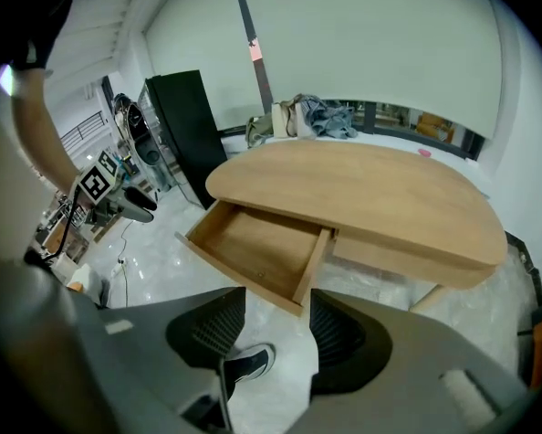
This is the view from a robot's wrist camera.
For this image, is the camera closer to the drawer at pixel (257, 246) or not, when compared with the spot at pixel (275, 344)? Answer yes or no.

Yes

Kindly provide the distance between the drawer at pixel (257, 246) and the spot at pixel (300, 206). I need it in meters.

I get 0.16 m.

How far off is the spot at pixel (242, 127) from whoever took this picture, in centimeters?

The spot at pixel (242, 127) sits about 134 cm away.

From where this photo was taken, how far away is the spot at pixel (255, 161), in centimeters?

I'd say 49 cm.

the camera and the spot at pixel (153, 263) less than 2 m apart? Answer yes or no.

Yes

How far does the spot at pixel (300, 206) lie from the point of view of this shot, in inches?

10 in or so.

